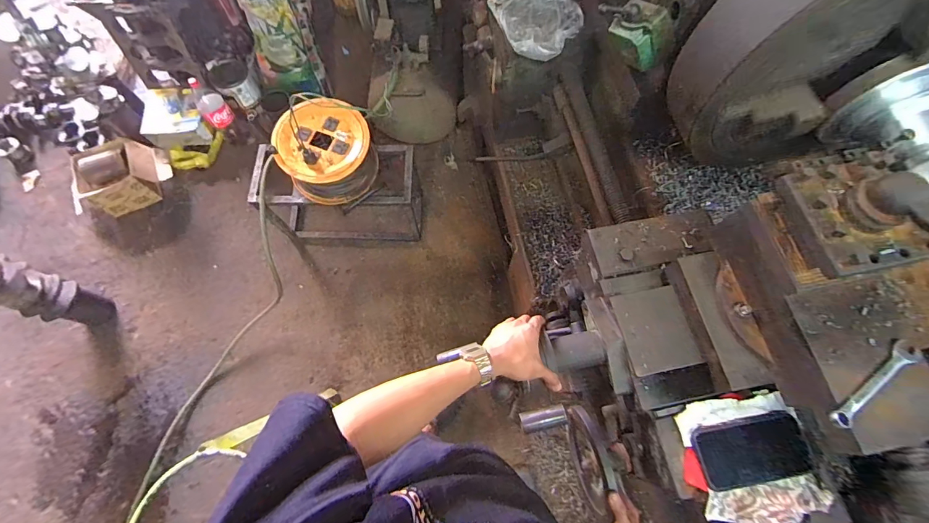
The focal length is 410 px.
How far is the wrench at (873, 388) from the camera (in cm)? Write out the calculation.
Edges: (830, 420), (915, 347)
Real size across the view: about 14.4 cm
Apparent size = sqrt((915 - 830)^2 + (420 - 347)^2) = 112 px
Depth = focal length * real size / apparent size = 410 * 14.4 / 112 = 52.7 cm
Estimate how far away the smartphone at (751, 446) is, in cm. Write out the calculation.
Edges: (699, 461), (804, 438)
Real size across the view: about 16.5 cm
Apparent size = sqrt((804 - 699)^2 + (461 - 438)^2) = 107 px
Depth = focal length * real size / apparent size = 410 * 16.5 / 107 = 63.2 cm
